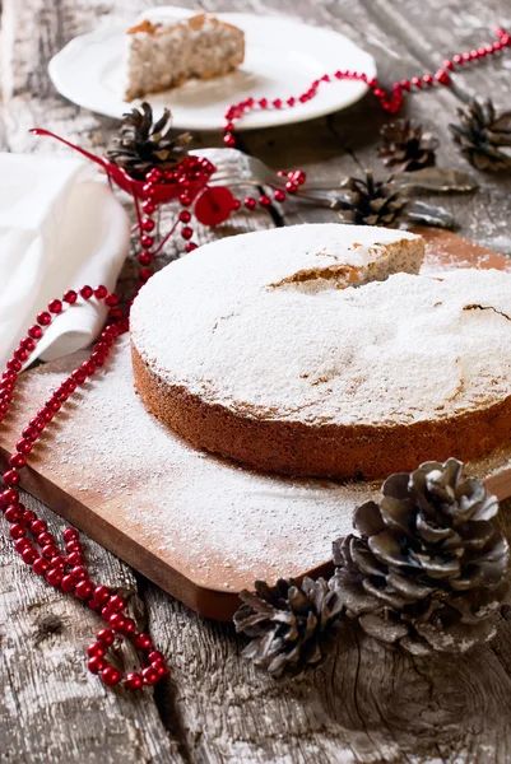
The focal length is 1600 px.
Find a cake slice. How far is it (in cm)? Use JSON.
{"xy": [180, 52], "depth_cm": 106.2}
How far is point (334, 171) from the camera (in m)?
1.003
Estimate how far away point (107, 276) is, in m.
0.862
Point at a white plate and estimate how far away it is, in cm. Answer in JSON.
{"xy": [208, 99], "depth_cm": 105.2}
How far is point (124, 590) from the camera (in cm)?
68.8
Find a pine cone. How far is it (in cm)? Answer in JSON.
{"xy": [426, 560], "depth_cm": 63.0}
